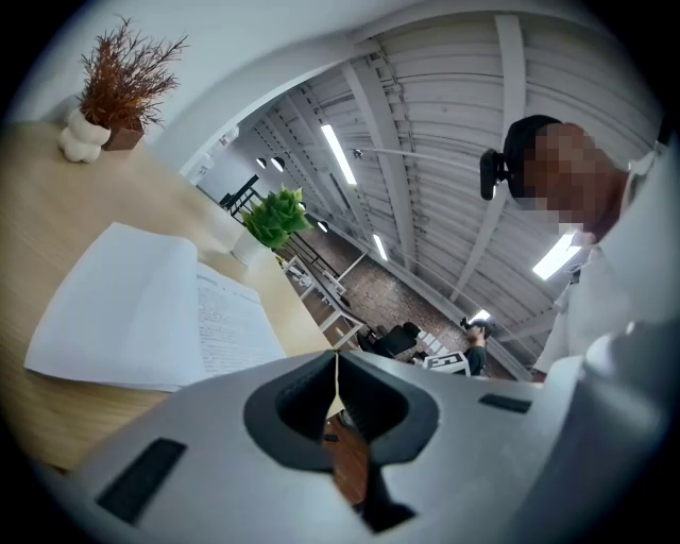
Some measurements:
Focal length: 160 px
> Check if the spot at 383,294 is closer to camera than the spot at 421,169. True or false?
false
> Depth check: which is nearer the camera, the spot at 432,285 or the spot at 202,366?
spot at 202,366
> How far does the spot at 357,220 lie from the point of view of this shot in cm? Digits only.
455
> Tell me the distance between the camera and the spot at 323,302. (Unit: cm) Digits only.
413
> Guess how far the spot at 400,262 is from the lens. (Unit: cm) Digits only.
453
> Calculate the distance from the spot at 432,285 to the spot at 323,302. (Unit: cm) Digits only.
311
